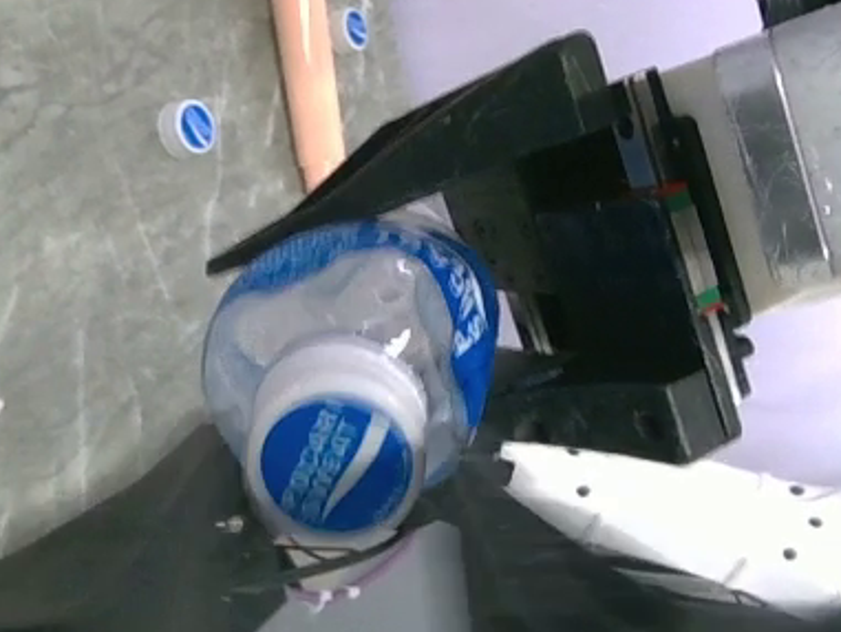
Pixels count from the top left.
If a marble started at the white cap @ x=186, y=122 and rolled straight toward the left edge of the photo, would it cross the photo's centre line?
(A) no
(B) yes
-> (A) no
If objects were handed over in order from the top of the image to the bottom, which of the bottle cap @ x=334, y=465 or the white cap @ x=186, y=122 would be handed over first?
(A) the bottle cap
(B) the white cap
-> (B) the white cap
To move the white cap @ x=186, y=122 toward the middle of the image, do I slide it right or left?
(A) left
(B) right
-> (B) right
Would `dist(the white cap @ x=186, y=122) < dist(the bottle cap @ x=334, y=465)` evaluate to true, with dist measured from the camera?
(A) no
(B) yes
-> (A) no
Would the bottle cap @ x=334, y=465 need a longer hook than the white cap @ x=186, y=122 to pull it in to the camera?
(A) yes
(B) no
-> (B) no
